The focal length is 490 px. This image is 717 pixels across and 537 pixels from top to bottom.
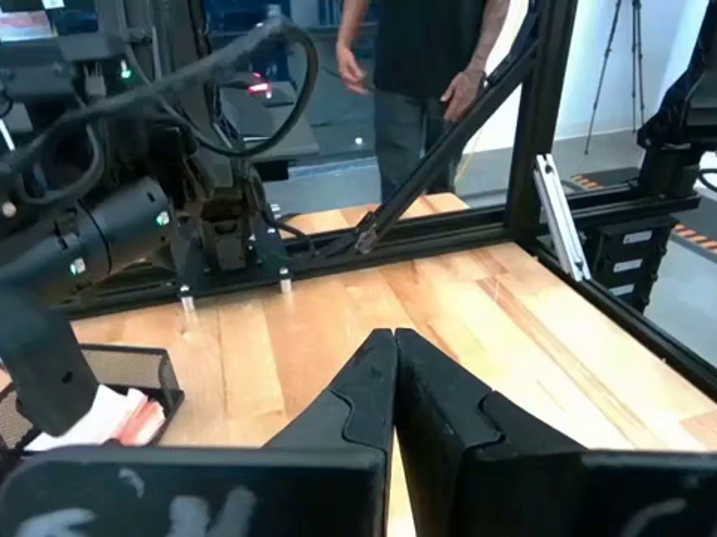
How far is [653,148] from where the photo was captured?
2.263 ft

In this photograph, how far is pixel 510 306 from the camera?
1.656 ft

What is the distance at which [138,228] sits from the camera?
0.254 meters

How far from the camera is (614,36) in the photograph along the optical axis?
10.607ft

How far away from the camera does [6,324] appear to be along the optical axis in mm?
183

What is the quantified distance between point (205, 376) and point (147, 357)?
0.064 m

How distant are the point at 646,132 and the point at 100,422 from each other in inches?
30.13

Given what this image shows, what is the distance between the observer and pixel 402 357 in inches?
3.63

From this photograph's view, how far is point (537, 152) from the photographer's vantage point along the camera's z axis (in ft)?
1.865

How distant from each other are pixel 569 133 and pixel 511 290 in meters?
3.382

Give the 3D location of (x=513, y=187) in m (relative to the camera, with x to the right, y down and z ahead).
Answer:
(0.189, -0.100, 0.597)

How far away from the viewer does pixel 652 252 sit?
0.694 metres

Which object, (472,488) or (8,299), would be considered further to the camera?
(8,299)

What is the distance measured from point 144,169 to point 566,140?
142.76 inches

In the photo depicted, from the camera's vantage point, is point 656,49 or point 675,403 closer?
point 675,403

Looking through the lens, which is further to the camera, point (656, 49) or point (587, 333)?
point (656, 49)

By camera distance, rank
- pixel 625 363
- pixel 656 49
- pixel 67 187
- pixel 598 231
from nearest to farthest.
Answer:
pixel 67 187 → pixel 625 363 → pixel 598 231 → pixel 656 49

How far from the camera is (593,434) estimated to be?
360 millimetres

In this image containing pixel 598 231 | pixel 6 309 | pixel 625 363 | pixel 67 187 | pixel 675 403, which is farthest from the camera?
pixel 598 231

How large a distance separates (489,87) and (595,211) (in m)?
0.249

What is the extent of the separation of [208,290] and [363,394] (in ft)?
1.553

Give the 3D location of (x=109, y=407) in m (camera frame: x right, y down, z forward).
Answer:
(-0.188, 0.106, 0.358)

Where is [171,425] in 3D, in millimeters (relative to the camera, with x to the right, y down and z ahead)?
(-149, 125, 378)
